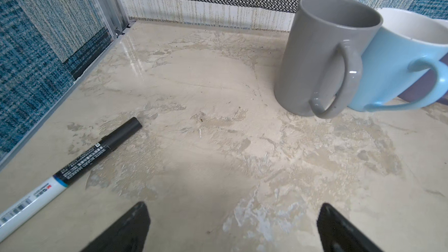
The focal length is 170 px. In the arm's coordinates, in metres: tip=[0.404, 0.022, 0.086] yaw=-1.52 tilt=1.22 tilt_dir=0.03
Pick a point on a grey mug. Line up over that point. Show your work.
Grey mug: at (317, 54)
Going straight down, the gripper lands at: (229, 238)
Gap right in the picture ≈ 0.083 m
Gap up in the picture ≈ 0.129 m
Picture right, in the arm's axes = (cos(yaw), sin(yaw)) = (cos(-1.52), sin(-1.52)) = (0.051, -0.999)
Picture up, in the arm's axes = (-sin(yaw), cos(yaw)) = (0.999, 0.051)
Move = gap right × picture right + gap up × picture up = 0.083 × (0.051, -0.999) + 0.129 × (0.999, 0.051) = (0.133, -0.076) m
New position = tip + move = (0.404, 0.022) + (0.133, -0.076) = (0.537, -0.054) m
Distance to move = √(0.133² + (-0.076)²) = 0.153 m
Lined up before the move (within 0.02 m)? 0.153 ≥ 0.02, so no
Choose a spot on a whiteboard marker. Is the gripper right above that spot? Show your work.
Whiteboard marker: at (71, 168)
Going straight down, the gripper lands at: (229, 238)
Gap right in the picture ≈ -0.148 m
Gap up in the picture ≈ 0.049 m
Picture right, in the arm's axes = (cos(yaw), sin(yaw)) = (cos(-1.52), sin(-1.52)) = (0.051, -0.999)
Picture up, in the arm's axes = (-sin(yaw), cos(yaw)) = (0.999, 0.051)
Move = gap right × picture right + gap up × picture up = -0.148 × (0.051, -0.999) + 0.049 × (0.999, 0.051) = (0.041, 0.150) m
New position = tip + move = (0.404, 0.022) + (0.041, 0.150) = (0.445, 0.172) m
Distance to move = √(0.041² + 0.150²) = 0.156 m
Lined up (within 0.02 m)? 0.156 ≥ 0.02, so no
